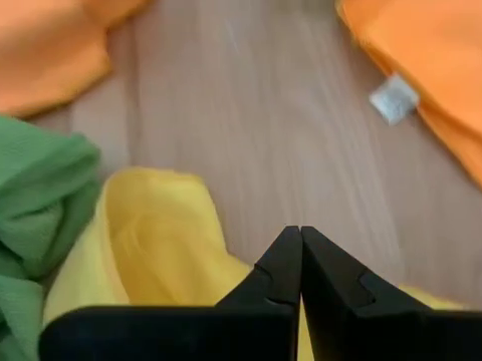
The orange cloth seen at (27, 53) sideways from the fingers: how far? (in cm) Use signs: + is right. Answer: -16.1
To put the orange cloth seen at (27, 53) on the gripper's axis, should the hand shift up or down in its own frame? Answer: up
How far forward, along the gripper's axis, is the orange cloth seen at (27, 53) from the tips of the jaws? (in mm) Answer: 118
